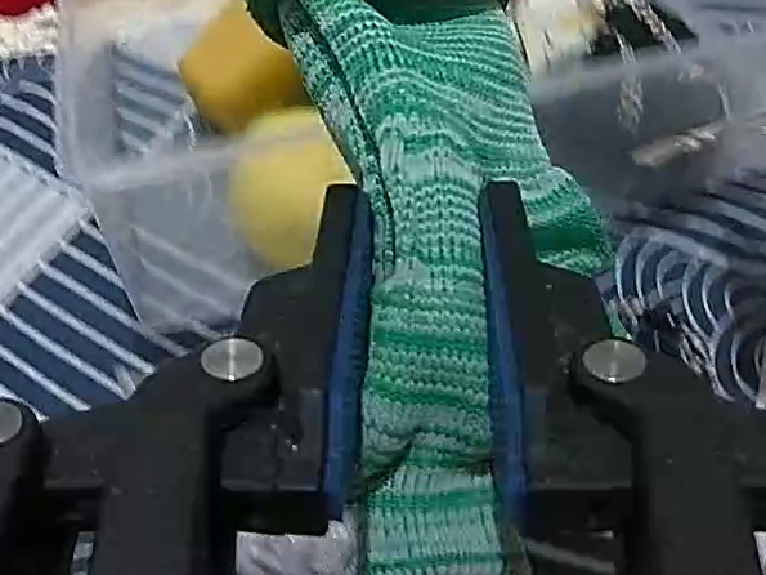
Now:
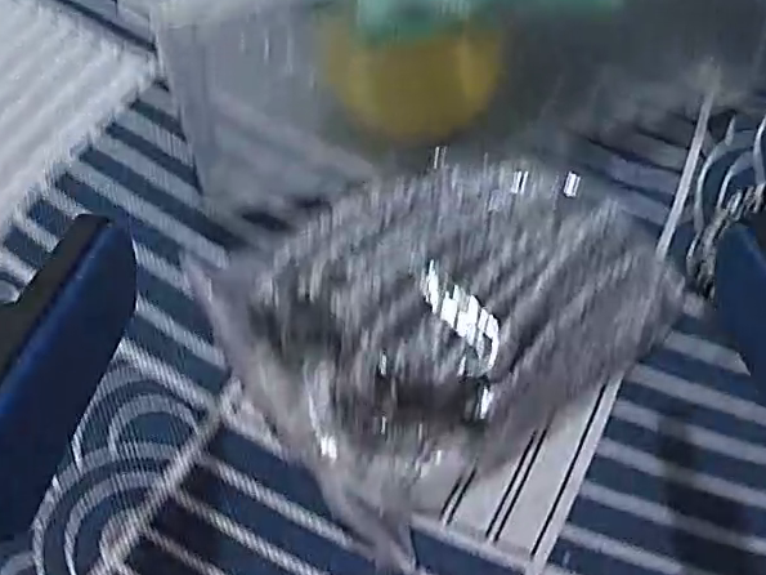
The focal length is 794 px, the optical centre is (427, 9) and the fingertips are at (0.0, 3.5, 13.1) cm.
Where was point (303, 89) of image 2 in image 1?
[218, 228]
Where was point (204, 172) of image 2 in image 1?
[134, 299]
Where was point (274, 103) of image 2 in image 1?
[193, 241]
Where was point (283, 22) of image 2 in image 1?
[205, 177]
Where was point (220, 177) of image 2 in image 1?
[148, 303]
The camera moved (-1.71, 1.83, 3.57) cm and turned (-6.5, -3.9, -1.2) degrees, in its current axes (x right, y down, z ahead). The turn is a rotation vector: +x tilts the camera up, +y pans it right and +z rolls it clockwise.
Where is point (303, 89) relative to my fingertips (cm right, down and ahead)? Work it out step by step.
Match in image 1: (218, 228)
Lens distortion: too large to triangulate
Estimated depth ≈ 16.5 cm
Right of the camera = (x - centre x) · depth / focal length = (303 - 427) · 16.5 / 794 = -2.6 cm
Down from the camera = (y - centre y) · depth / focal length = (89 - 9) · 16.5 / 794 = 1.7 cm
Offset = (right, down, depth) - fingertips = (-2.6, 1.7, 16.5) - (0.0, 3.5, 13.1) = (-2.6, -1.8, 3.4) cm
Between the fingers? no
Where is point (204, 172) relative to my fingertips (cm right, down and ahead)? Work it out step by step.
Match in image 1: (134, 299)
Lens distortion: too large to triangulate
Estimated depth ≈ 17.7 cm
Right of the camera ≈ -5.2 cm
Down from the camera ≈ 3.8 cm
Offset = (right, down, depth) - fingertips = (-5.2, 3.8, 17.7) - (0.0, 3.5, 13.1) = (-5.2, 0.3, 4.6) cm
Between the fingers? no
